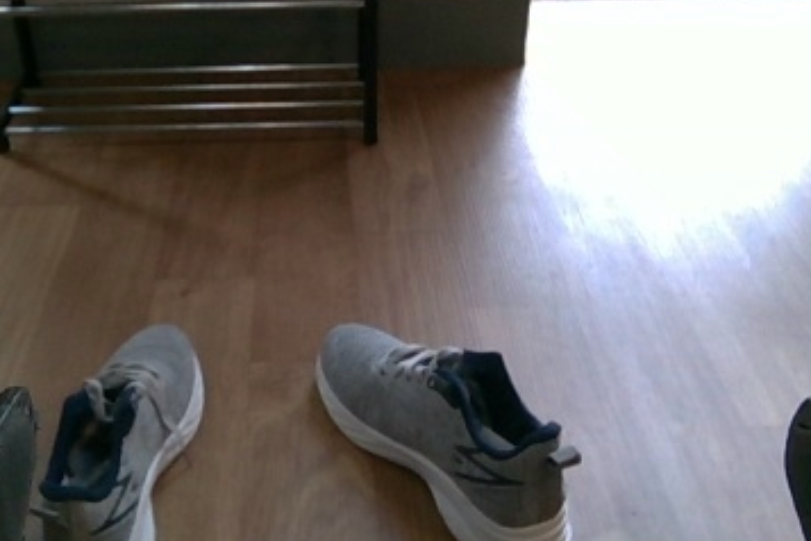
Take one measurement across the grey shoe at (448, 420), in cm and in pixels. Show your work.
Real span ~ 24.0 cm
Edge pixels: (349, 326), (568, 534)
Span in pixels = sqrt((568 - 349)**2 + (534 - 326)**2) = 302 px
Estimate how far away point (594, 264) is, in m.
0.957
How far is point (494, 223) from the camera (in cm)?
102.1
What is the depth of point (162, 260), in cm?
95.7
